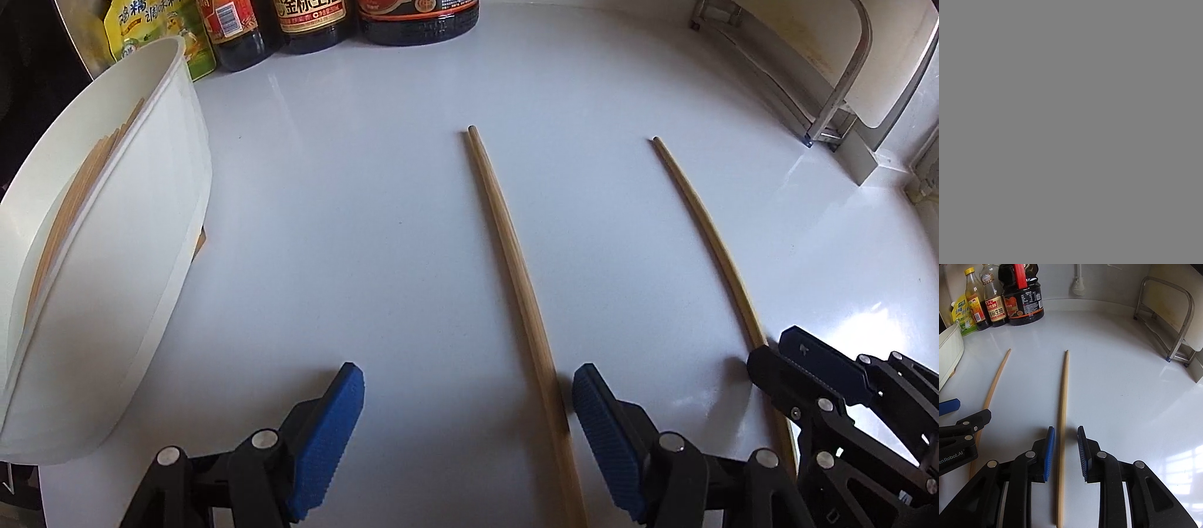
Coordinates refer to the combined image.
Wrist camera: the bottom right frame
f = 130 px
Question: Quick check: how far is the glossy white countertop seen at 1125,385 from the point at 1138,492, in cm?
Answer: 14.1 cm

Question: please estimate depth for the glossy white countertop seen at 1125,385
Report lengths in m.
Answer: 0.163 m

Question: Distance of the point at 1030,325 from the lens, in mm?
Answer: 267 mm

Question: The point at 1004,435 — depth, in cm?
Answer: 12.3 cm

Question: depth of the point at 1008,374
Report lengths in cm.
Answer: 17.3 cm

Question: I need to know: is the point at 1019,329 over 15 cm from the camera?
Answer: Yes

